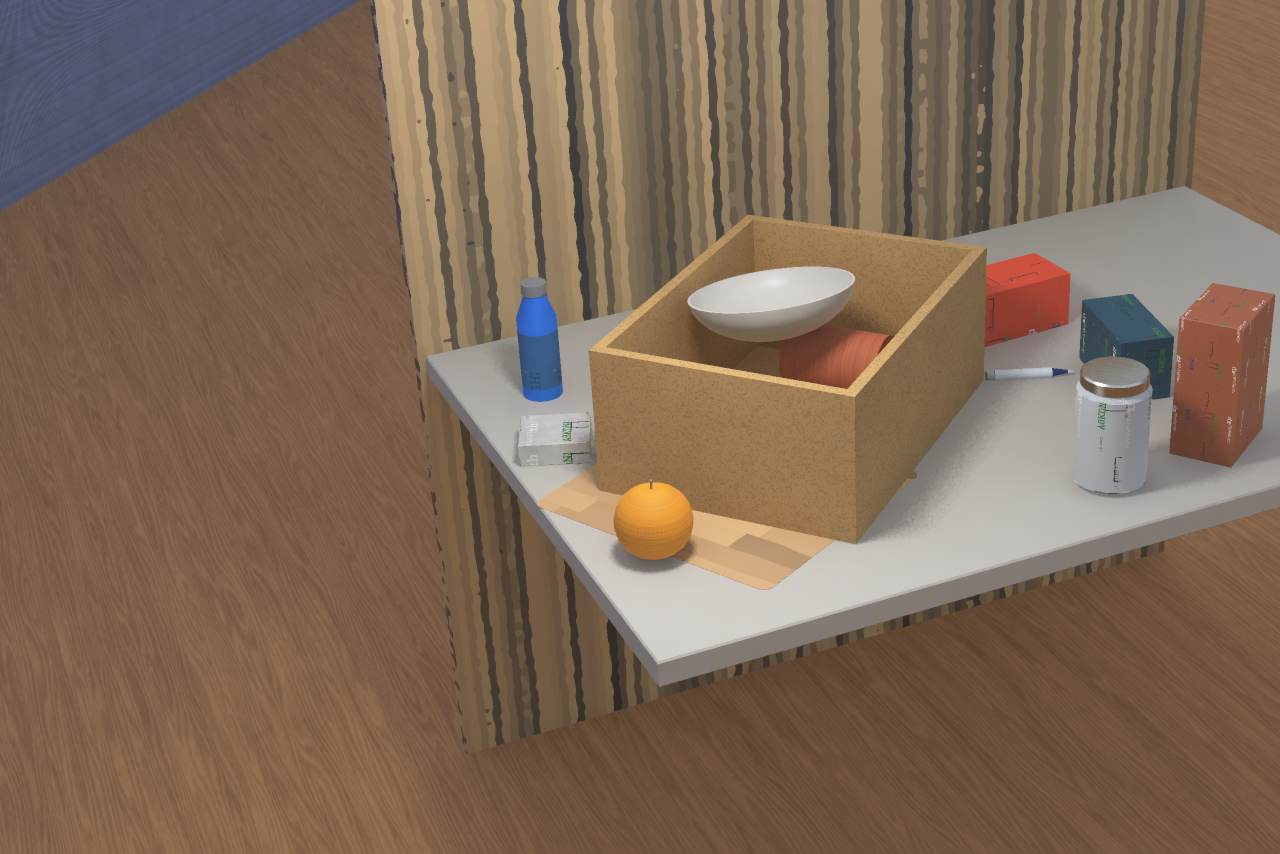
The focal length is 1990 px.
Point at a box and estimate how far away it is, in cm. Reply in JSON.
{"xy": [1221, 374], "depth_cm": 209.0}
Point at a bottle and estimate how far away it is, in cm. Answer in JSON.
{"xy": [538, 343], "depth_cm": 232.9}
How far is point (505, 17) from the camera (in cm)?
234.9
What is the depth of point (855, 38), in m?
2.541
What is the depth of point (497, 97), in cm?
238.7
